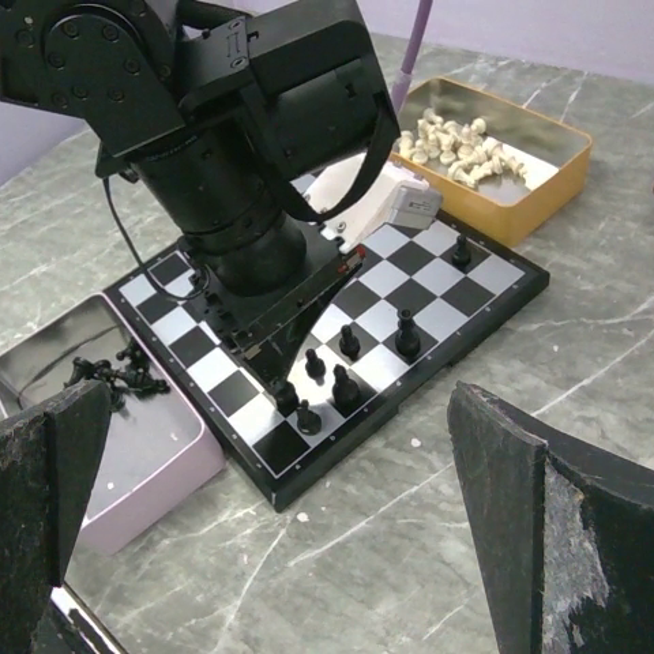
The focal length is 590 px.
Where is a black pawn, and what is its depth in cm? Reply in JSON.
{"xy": [406, 341], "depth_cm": 44.4}
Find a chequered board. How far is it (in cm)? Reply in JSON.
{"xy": [468, 299], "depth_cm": 46.8}
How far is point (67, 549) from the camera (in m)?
0.124
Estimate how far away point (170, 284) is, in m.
0.547
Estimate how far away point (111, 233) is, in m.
0.638
